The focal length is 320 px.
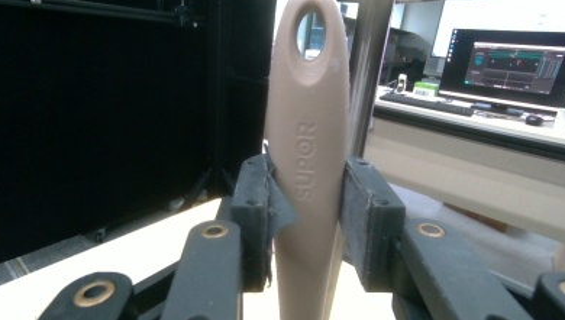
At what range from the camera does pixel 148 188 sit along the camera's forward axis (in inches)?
57.90

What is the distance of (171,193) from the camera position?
62.01 inches

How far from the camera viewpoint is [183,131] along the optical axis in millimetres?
1482

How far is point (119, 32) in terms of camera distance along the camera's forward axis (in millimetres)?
1146

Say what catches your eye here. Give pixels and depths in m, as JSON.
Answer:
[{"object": "lit computer monitor", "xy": [515, 61], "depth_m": 1.524}, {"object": "desk", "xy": [478, 126], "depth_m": 1.230}]

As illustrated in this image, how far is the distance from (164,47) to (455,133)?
1282mm

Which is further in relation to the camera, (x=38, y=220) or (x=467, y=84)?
(x=467, y=84)

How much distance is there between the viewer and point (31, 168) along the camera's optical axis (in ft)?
3.579

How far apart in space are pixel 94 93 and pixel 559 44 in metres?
1.976

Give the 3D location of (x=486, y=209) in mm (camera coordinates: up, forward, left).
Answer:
(-217, 1394, -894)

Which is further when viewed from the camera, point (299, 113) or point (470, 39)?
point (470, 39)

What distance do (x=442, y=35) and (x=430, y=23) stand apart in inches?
7.53

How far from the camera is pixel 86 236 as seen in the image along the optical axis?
144.0cm

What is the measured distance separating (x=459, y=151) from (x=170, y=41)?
1.323 meters

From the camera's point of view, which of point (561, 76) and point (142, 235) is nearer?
point (142, 235)

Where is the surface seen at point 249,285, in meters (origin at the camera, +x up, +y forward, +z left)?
(-0.031, 0.078, 0.008)

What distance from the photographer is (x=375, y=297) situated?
47.8 cm

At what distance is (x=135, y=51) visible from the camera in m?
1.209
